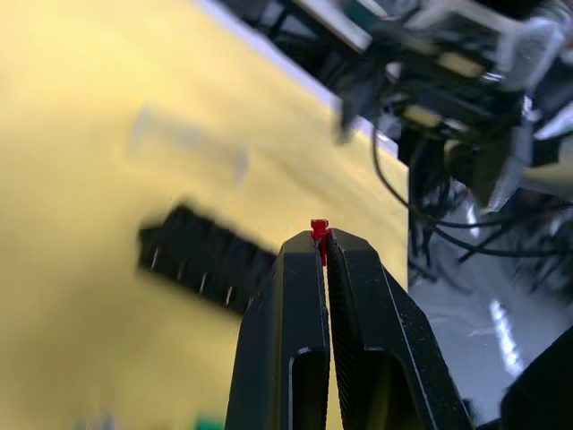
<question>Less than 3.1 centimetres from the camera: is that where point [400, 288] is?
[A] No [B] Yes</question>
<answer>[A] No</answer>
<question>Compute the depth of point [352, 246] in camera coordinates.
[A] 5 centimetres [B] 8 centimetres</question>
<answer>[B] 8 centimetres</answer>
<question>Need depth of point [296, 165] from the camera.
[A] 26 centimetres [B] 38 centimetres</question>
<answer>[B] 38 centimetres</answer>
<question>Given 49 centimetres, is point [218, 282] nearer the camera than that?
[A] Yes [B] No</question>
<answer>[A] Yes</answer>
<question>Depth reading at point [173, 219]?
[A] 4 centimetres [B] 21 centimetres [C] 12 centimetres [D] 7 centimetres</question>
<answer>[B] 21 centimetres</answer>
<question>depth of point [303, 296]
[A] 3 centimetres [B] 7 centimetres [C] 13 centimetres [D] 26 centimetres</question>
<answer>[B] 7 centimetres</answer>
